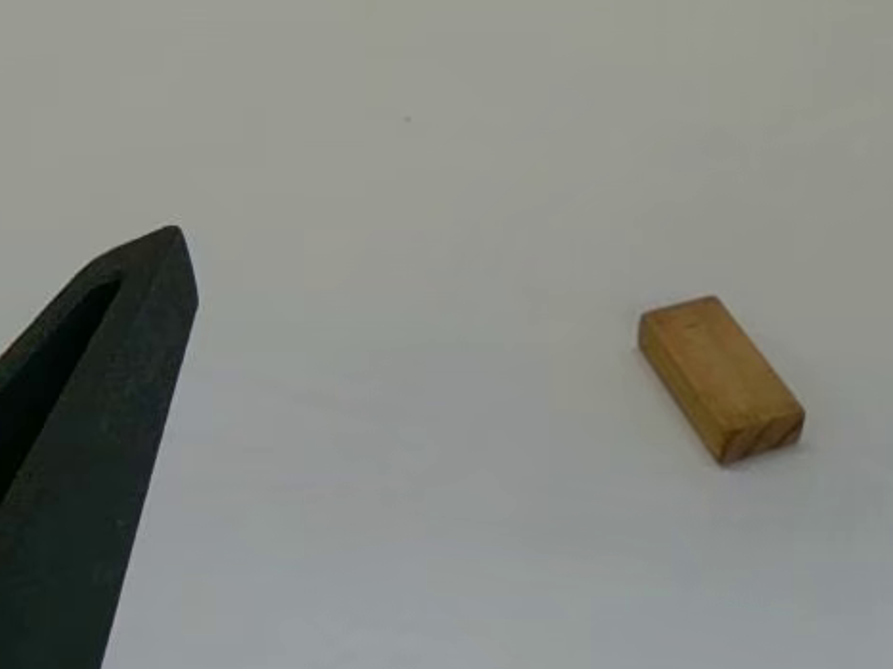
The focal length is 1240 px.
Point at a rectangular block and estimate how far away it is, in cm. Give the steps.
Location: (723, 381)
Edge pixels: (678, 407), (759, 350)
Apparent size = sqrt((759 - 678)**2 + (407 - 350)**2) = 99 px
Actual size ~ 3.1 cm
Distance = focal length * actual size / apparent size = 1240 * 3.1 / 99 = 38.8 cm
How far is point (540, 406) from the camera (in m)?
0.380
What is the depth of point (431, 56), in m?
0.547
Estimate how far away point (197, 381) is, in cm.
38.1
